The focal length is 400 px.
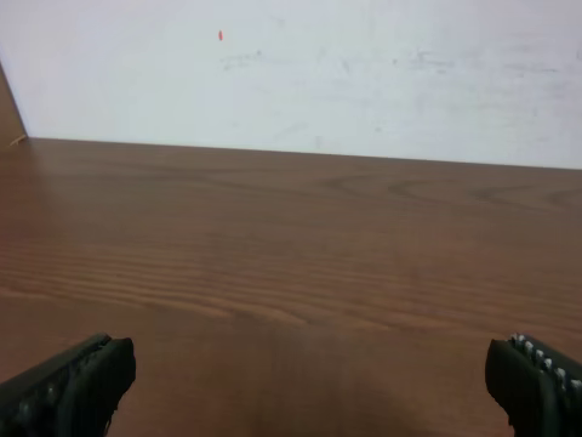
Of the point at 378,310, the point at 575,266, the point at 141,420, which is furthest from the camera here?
the point at 575,266

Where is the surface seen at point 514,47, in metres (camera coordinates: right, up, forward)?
(0.294, 0.224, 0.498)

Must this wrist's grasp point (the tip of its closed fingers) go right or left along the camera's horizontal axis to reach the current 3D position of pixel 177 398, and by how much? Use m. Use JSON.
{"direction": "left", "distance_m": 0.080}

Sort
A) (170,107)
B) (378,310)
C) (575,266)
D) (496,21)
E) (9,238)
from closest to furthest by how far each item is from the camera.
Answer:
(378,310)
(575,266)
(9,238)
(496,21)
(170,107)

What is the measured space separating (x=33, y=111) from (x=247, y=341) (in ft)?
1.933

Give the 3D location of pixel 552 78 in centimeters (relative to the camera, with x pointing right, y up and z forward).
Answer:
(35.3, 18.9, 50.8)

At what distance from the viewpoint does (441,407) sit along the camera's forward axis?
25.5 centimetres

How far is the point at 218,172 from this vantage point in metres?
0.559

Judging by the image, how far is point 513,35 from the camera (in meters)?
0.491

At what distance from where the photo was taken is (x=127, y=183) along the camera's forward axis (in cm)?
53.6

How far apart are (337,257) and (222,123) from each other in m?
0.330

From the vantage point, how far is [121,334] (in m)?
0.314

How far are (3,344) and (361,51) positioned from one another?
50.3 cm

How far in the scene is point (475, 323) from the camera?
1.036 ft

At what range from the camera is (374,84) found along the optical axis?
549 millimetres

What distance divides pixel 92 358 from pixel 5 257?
0.393 m

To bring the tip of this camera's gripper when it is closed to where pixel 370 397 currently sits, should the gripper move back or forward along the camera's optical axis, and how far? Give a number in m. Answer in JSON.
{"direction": "forward", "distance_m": 0.167}

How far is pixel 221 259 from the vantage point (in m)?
0.394

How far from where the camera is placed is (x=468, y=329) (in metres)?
0.311

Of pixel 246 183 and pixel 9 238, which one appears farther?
pixel 246 183

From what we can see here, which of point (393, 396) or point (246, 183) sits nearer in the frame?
point (393, 396)

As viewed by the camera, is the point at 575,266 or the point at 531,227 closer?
the point at 575,266

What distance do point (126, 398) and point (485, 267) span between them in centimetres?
32.8

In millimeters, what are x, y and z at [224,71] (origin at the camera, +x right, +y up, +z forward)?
(-95, 214, 577)

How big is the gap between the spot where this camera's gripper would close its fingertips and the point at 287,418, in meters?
0.184

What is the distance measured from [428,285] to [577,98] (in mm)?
387

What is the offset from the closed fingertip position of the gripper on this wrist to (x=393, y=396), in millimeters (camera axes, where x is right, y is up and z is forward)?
(65, -87, 168)
